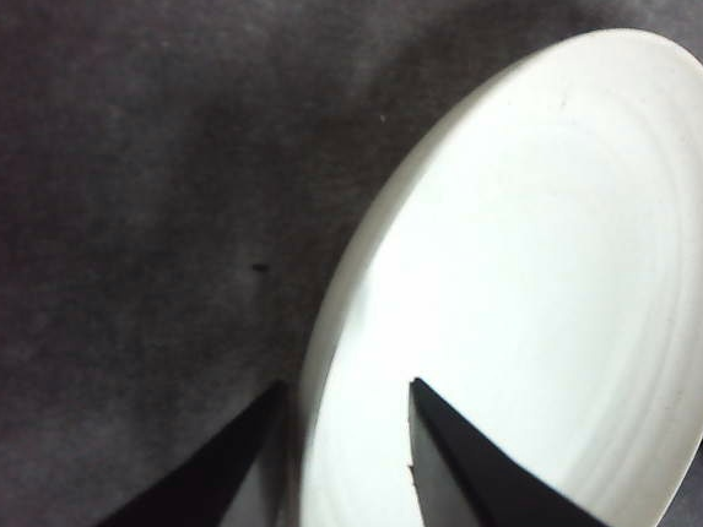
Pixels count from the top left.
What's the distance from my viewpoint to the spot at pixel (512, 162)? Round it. Depth: 15 centimeters.
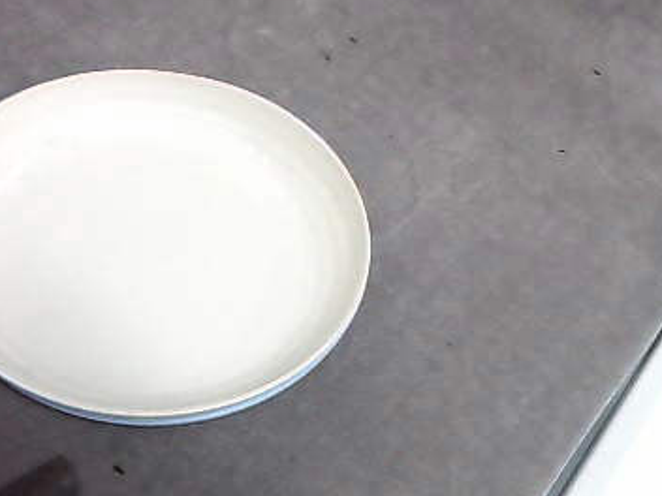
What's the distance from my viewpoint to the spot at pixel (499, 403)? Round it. Depth: 42 centimeters.
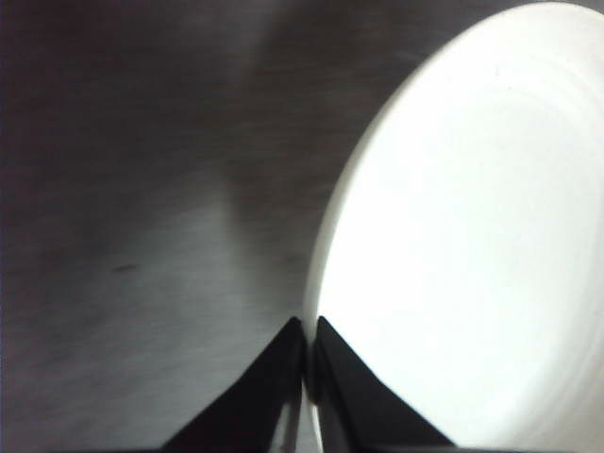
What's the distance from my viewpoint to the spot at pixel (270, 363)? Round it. Depth: 9 centimeters.
